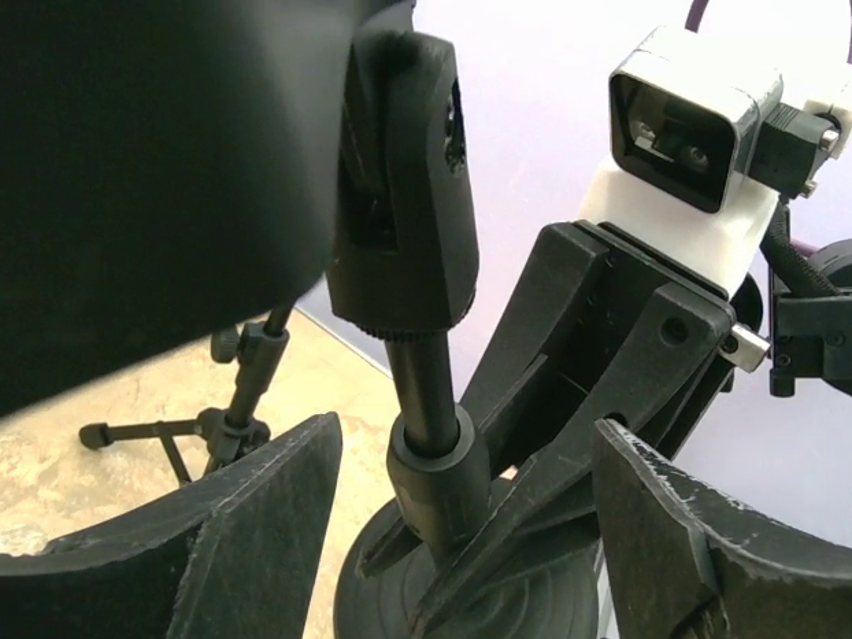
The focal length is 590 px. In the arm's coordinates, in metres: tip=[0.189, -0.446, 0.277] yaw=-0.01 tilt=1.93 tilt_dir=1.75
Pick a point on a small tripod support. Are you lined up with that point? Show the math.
Small tripod support: pixel (230, 431)
Spot straight below the gripper: (413, 517)
Gap right in the picture ≈ -0.078 m
Gap up in the picture ≈ 0.156 m
Picture right, in the arm's axes = (cos(yaw), sin(yaw)) = (cos(-0.01), sin(-0.01)) = (1.000, -0.010)
Picture up, in the arm's axes = (-sin(yaw), cos(yaw)) = (0.010, 1.000)
Move = gap right × picture right + gap up × picture up = -0.078 × (1.000, -0.010) + 0.156 × (0.010, 1.000) = (-0.076, 0.157) m
Target = tip + move = (0.189, -0.446) + (-0.076, 0.157) = (0.113, -0.289) m
Length of the move = √((-0.076)² + 0.157²) = 0.174 m
Lined up (within 0.02 m)? 0.174 ≥ 0.02, so no
